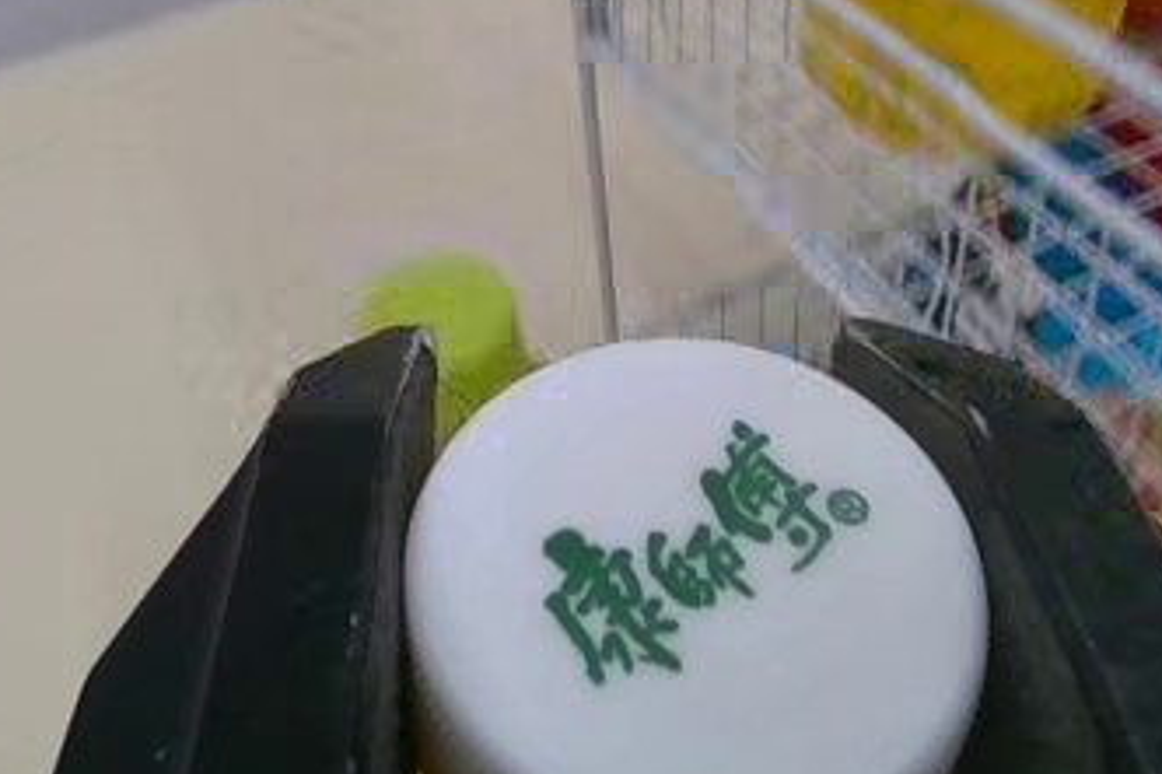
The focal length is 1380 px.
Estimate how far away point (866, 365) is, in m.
0.092
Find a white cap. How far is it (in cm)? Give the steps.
Location: (701, 590)
Opposite edges: (414, 660), (981, 660)
Size in the image = 981 - 414 = 567 px
Real size ≈ 2.9 cm
Distance = focal length * real size / size in the image = 1380 * 2.9 / 567 = 7.1 cm
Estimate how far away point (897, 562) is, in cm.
7.3
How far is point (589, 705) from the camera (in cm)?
6.8
